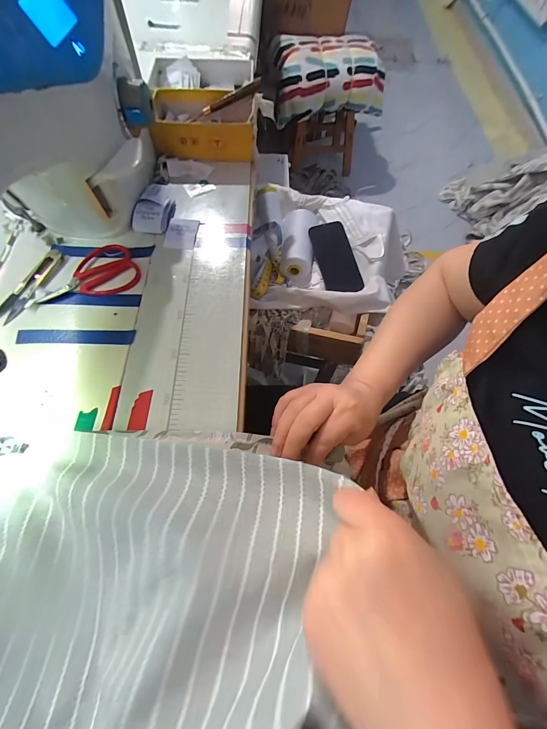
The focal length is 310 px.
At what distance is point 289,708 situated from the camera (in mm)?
156

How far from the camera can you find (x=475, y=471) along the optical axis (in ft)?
0.705

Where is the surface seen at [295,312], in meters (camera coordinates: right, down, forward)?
(0.044, -0.104, 0.605)

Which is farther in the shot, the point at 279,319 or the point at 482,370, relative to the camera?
the point at 279,319

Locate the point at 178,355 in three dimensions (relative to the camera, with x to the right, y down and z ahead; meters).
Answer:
(-0.100, -0.010, 0.324)

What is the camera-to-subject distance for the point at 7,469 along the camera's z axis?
0.890 feet

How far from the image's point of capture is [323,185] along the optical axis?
5.243 feet

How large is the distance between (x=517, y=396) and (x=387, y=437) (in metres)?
0.227

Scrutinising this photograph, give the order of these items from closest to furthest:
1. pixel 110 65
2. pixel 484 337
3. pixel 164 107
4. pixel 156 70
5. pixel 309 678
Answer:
1. pixel 309 678
2. pixel 484 337
3. pixel 110 65
4. pixel 164 107
5. pixel 156 70

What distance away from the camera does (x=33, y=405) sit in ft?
0.983

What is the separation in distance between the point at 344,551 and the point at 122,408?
0.771 feet

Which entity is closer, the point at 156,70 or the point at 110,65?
the point at 110,65

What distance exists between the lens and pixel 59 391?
0.306 meters

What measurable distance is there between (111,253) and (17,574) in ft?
1.083

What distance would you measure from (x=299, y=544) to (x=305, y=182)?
71.36 inches

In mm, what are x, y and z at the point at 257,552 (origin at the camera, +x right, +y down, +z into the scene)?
(-11, 126, 210)

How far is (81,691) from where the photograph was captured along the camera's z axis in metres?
0.210

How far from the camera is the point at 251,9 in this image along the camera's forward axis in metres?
1.020

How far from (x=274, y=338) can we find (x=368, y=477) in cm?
31.1

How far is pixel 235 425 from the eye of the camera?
294 millimetres

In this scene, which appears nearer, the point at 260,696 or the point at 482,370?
the point at 260,696

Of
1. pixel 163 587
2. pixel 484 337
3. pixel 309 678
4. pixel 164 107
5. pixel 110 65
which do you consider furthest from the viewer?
pixel 164 107

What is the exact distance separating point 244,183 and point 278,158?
795mm
